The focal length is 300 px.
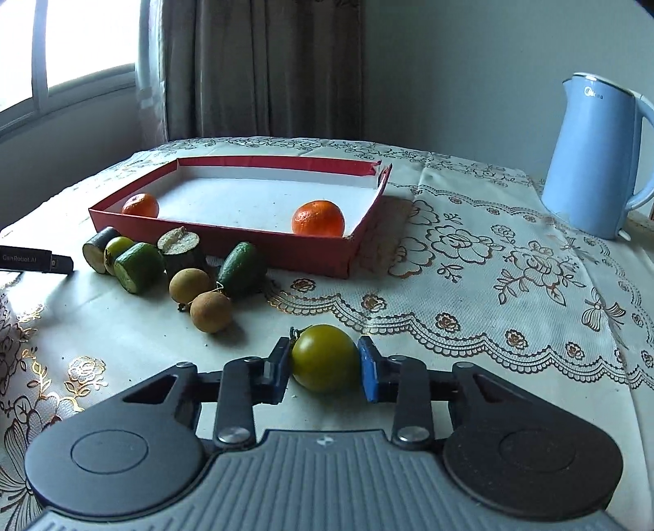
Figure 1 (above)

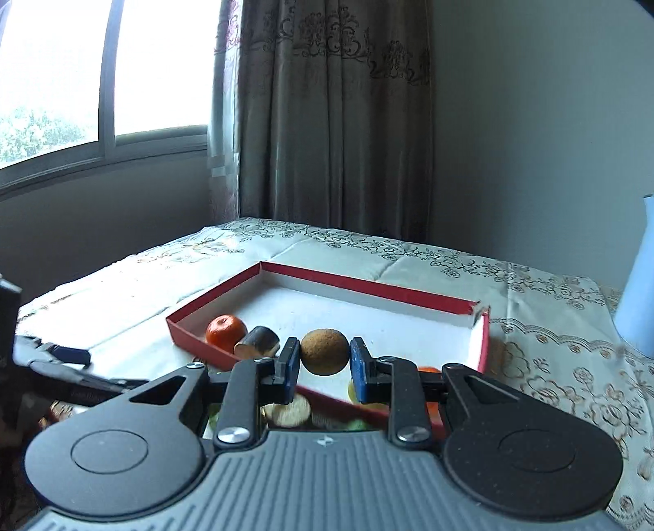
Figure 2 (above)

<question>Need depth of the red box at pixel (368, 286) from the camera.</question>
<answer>39.6 cm</answer>
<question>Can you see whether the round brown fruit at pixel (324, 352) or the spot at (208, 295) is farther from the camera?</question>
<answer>the spot at (208, 295)</answer>
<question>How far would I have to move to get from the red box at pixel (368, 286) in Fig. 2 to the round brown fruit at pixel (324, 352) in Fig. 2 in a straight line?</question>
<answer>28.0 cm</answer>
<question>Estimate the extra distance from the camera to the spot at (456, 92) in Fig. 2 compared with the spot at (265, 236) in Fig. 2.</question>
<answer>37.1 cm</answer>
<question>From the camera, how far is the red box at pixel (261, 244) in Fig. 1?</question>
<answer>22.8 cm</answer>
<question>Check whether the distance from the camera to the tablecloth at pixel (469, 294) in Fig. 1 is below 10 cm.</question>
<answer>no</answer>
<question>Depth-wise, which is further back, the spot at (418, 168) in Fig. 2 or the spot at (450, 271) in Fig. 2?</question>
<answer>the spot at (418, 168) in Fig. 2</answer>
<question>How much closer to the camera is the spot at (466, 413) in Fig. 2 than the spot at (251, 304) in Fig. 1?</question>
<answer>14.6 cm</answer>
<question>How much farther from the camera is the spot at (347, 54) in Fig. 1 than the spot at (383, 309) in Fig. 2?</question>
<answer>69.9 cm</answer>
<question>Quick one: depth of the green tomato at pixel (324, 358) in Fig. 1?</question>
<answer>12.2 cm</answer>
